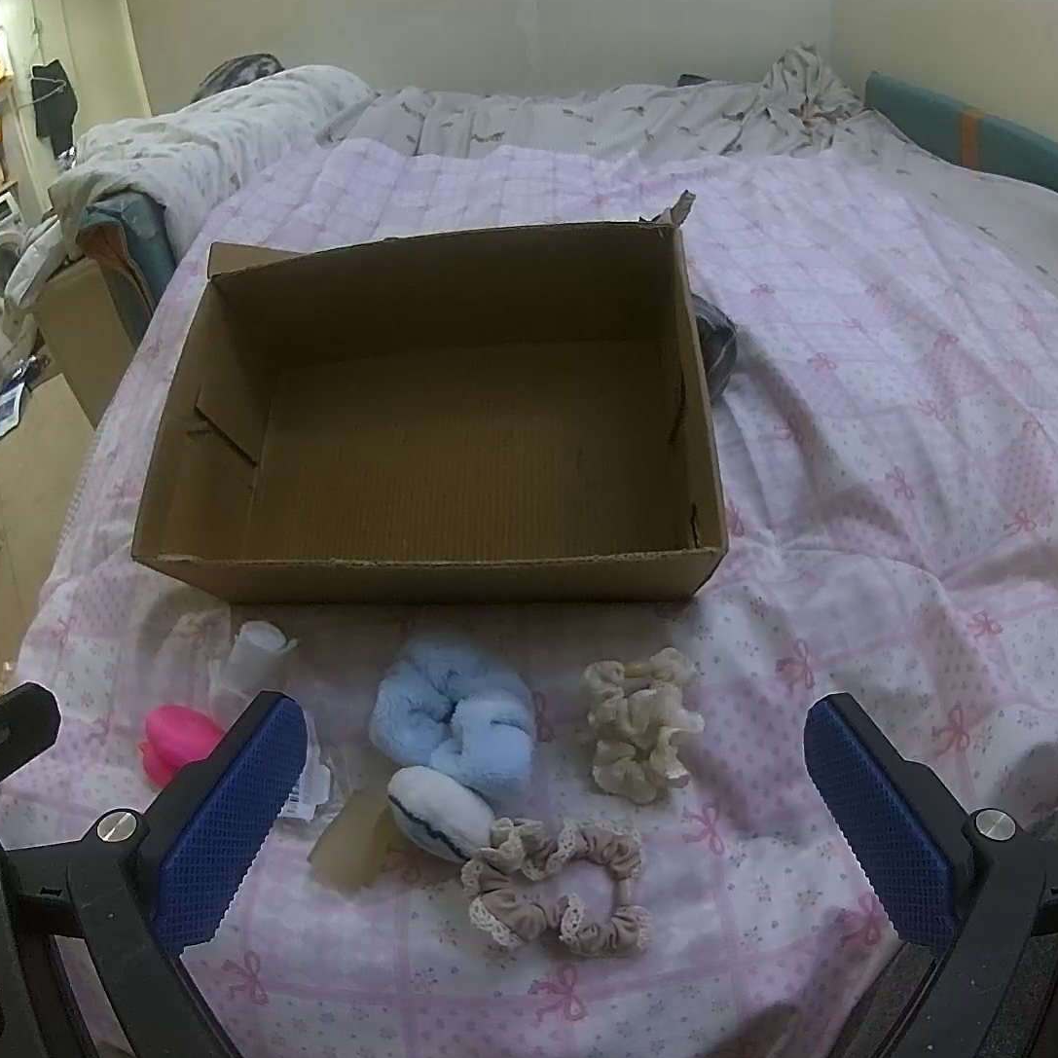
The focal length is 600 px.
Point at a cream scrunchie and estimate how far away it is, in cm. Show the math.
Pixel: (639, 735)
Edges: (593, 732), (703, 722)
Span in the image = sqrt((703 - 593)^2 + (732 - 722)^2) = 110 px
Actual span ≈ 4.6 cm
Depth = focal length * actual span / span in the image = 600 * 4.6 / 110 = 25.1 cm
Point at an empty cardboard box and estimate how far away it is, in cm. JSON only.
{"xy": [426, 448], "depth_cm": 36.2}
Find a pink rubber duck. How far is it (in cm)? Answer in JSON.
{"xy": [173, 735], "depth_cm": 22.9}
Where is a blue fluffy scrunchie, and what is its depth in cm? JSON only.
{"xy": [457, 714], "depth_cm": 22.4}
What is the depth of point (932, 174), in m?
0.852
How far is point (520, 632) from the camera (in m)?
0.291
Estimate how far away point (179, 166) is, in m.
0.516
